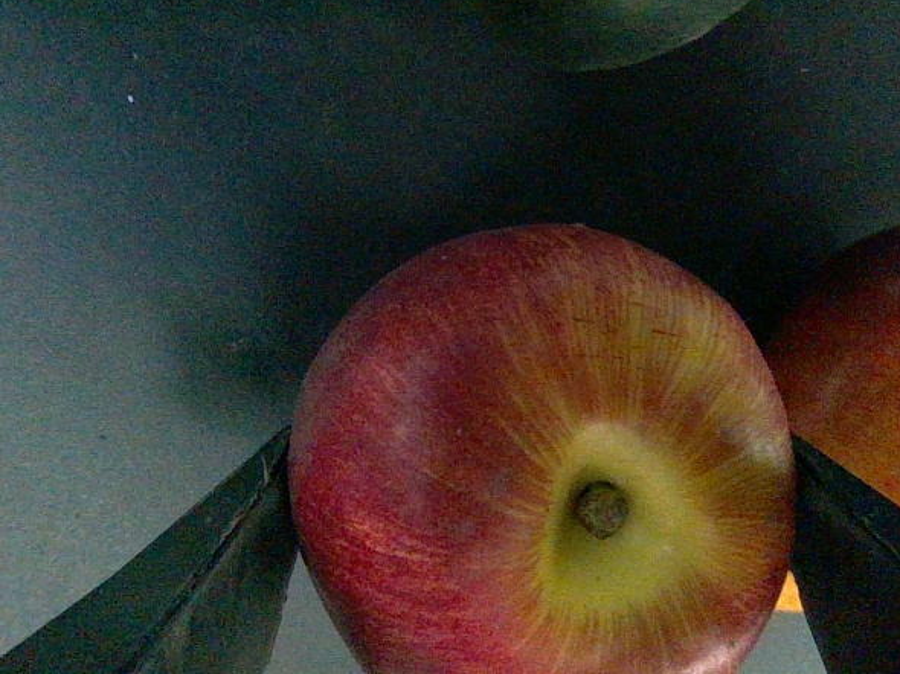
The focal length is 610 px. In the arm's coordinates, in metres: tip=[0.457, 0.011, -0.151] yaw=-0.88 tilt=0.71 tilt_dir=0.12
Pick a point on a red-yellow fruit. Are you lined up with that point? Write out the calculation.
Red-yellow fruit: pixel (893, 362)
Spot straight below the gripper: (536, 451)
Error right in the image ≈ 0.070 m
Error up in the image ≈ 0.016 m
Image right, in the arm's axes = (cos(yaw), sin(yaw)) = (cos(-0.88), sin(-0.88)) = (0.637, -0.771)
Image up, in the arm's axes = (-sin(yaw), cos(yaw)) = (0.771, 0.637)
Move = error right · image right + error up · image up = 0.070 · (0.637, -0.771) + 0.016 · (0.771, 0.637) = (0.057, -0.044) m
New position = tip + move = (0.457, 0.011) + (0.057, -0.044) = (0.514, -0.033) m
Length of the move = √(0.057² + (-0.044)²) = 0.072 m
Lined up (within 0.02 m)? 0.072 ≥ 0.02, so no
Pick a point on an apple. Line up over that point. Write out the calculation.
Apple: pixel (542, 462)
Spot straight below the gripper: (536, 451)
Error right in the image ≈ -0.012 m
Error up in the image ≈ 0.002 m
Image right, in the arm's axes = (cos(yaw), sin(yaw)) = (cos(-0.88), sin(-0.88)) = (0.637, -0.771)
Image up, in the arm's axes = (-sin(yaw), cos(yaw)) = (0.771, 0.637)
Move = error right · image right + error up · image up = -0.012 · (0.637, -0.771) + 0.002 · (0.771, 0.637) = (-0.006, 0.011) m
New position = tip + move = (0.457, 0.011) + (-0.006, 0.011) = (0.451, 0.022) m
Length of the move = √((-0.006)² + 0.011²) = 0.013 m
Lined up already (within 0.02 m)? 0.013 < 0.02, so yes
